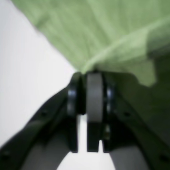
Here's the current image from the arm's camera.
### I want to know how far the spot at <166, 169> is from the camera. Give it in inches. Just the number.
2.2

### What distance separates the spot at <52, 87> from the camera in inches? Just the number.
8.9

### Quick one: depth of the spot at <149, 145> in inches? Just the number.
2.6

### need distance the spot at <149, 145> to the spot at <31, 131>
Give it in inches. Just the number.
1.8

